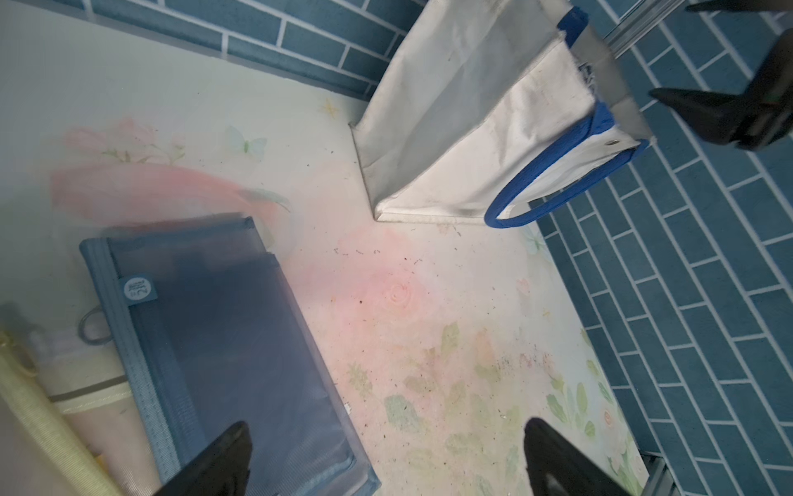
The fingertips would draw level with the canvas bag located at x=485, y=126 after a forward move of nine inches.
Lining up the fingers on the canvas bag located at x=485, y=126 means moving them four inches to the right and three inches up.
